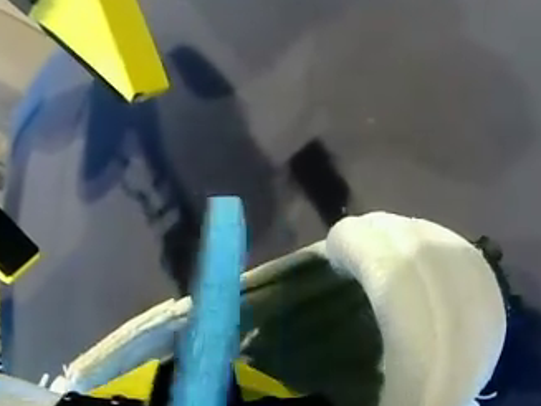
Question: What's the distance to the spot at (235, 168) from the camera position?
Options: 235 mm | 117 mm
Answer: 235 mm

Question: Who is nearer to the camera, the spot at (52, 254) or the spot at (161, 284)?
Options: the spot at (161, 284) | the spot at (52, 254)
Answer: the spot at (161, 284)

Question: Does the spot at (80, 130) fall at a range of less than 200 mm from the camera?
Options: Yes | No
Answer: No

